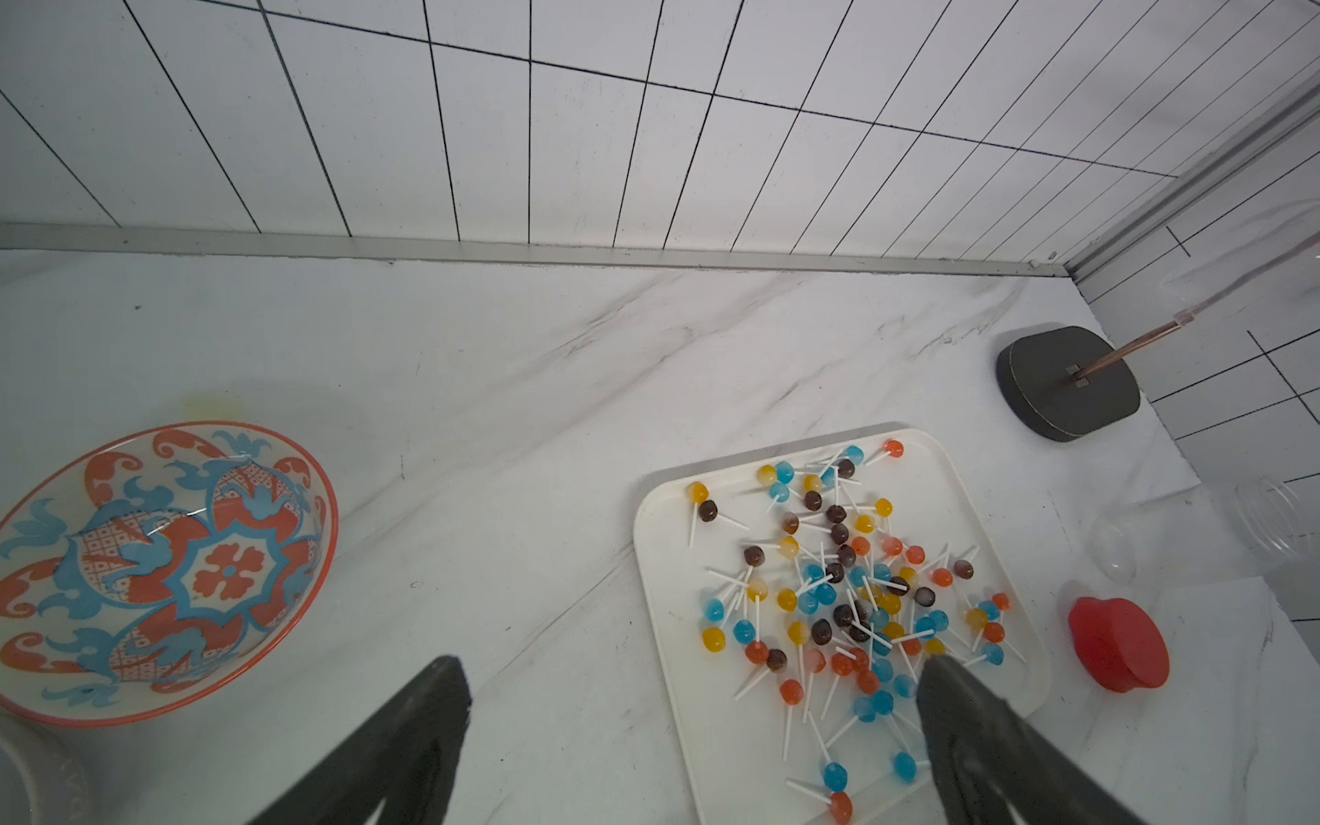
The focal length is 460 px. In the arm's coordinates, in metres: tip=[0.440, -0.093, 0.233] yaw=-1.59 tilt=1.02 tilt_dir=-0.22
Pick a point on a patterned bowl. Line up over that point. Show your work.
Patterned bowl: at (167, 551)
Where the gripper would land: (569, 688)
Offset right in the picture ≈ -0.203 m
Offset up in the picture ≈ 0.055 m
Picture right, in the arm's axes = (cos(yaw), sin(yaw)) = (cos(-1.59), sin(-1.59)) = (-0.019, -1.000)
Picture up, in the arm's axes = (-sin(yaw), cos(yaw)) = (1.000, -0.019)
Move = offset right × picture right + offset up × picture up = -0.203 × (-0.019, -1.000) + 0.055 × (1.000, -0.019) = (0.059, 0.202) m
Target = tip + move = (0.440, -0.093) + (0.059, 0.202) = (0.499, 0.109) m
Distance to move = √(0.059² + 0.202²) = 0.210 m
Lined up already (within 0.02 m)? 0.210 ≥ 0.02, so no
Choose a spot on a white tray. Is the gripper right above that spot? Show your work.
White tray: at (731, 734)
Where the gripper would land: (569, 688)
Offset right in the picture ≈ 0.100 m
Offset up in the picture ≈ -0.022 m
Picture right, in the arm's axes = (cos(yaw), sin(yaw)) = (cos(-1.59), sin(-1.59)) = (-0.019, -1.000)
Picture up, in the arm's axes = (-sin(yaw), cos(yaw)) = (1.000, -0.019)
Move = offset right × picture right + offset up × picture up = 0.100 × (-0.019, -1.000) + (-0.022) × (1.000, -0.019) = (-0.024, -0.100) m
Target = tip + move = (0.440, -0.093) + (-0.024, -0.100) = (0.416, -0.193) m
Distance to move = √((-0.024)² + (-0.100)²) = 0.103 m
Lined up (within 0.02 m)? 0.103 ≥ 0.02, so no
